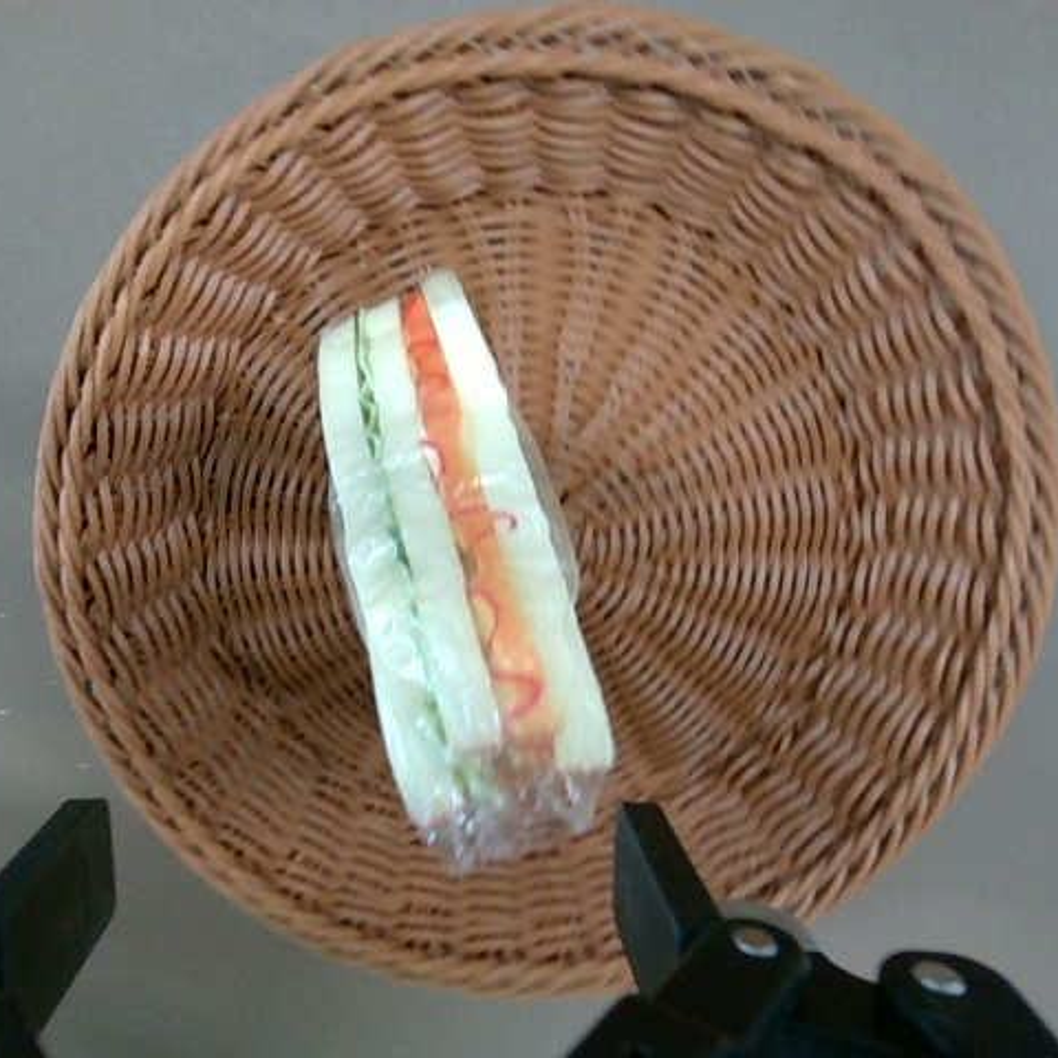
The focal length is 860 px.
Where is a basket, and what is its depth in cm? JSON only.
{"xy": [783, 441], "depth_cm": 27.3}
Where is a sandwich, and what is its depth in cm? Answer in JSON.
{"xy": [461, 583], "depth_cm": 20.0}
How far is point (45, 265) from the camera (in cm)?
28.1
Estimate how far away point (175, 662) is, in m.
0.284
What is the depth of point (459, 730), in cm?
18.3
